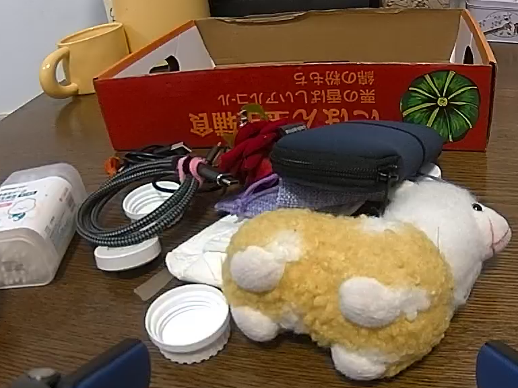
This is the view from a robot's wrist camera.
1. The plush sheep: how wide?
65 millimetres
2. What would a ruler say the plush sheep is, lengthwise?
That's around 117 millimetres.
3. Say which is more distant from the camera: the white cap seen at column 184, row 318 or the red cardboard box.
the red cardboard box
